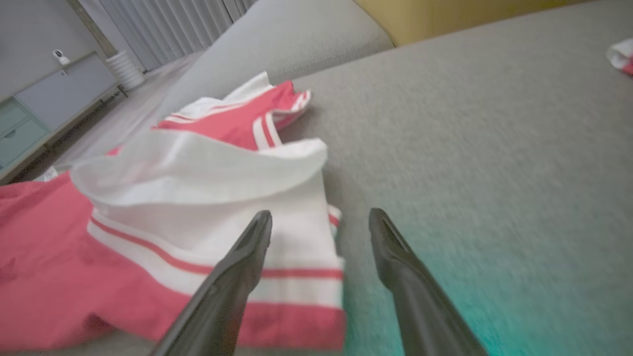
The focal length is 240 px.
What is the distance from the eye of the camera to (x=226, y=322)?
6.6cm

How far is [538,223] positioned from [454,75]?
13.9 cm

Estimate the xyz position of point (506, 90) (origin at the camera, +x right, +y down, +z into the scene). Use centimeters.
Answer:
(12.3, -7.0, 15.5)

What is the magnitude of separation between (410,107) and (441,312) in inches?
5.76

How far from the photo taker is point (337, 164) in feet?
0.493

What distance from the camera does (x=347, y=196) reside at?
132 millimetres

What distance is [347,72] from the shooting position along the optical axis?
257mm

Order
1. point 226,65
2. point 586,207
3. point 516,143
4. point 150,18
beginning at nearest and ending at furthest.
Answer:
point 586,207 → point 516,143 → point 226,65 → point 150,18

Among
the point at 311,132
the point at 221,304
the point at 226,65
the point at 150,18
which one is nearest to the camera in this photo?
the point at 221,304

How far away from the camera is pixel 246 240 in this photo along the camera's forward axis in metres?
0.090

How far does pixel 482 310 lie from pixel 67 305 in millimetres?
204

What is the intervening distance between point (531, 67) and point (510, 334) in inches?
7.38

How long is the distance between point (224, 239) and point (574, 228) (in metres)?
0.152

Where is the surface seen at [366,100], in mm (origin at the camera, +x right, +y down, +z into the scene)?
(39, -77, 193)

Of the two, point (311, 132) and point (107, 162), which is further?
point (311, 132)

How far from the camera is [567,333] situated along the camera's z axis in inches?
2.87

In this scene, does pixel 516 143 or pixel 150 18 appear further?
pixel 150 18

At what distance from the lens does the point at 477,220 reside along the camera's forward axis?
0.104 meters

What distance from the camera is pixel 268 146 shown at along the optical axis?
161mm

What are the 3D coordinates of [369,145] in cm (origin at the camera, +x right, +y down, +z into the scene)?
(3.3, -3.3, 15.4)

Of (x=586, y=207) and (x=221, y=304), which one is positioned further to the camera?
(x=586, y=207)

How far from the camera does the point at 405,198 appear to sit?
121mm

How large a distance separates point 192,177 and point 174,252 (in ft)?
0.133
